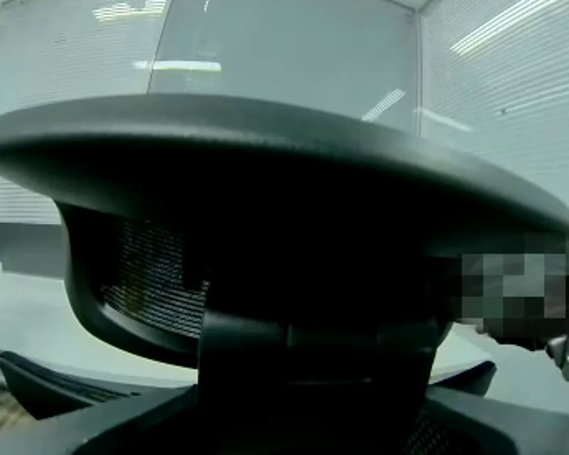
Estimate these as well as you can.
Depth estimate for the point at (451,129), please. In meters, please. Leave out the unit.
0.920
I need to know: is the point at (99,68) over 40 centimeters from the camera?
yes
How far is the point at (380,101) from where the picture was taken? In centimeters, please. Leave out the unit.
112.5
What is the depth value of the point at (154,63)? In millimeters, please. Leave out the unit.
980
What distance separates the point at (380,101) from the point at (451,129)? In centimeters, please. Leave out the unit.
36.7
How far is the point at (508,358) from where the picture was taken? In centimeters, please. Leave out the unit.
52.3
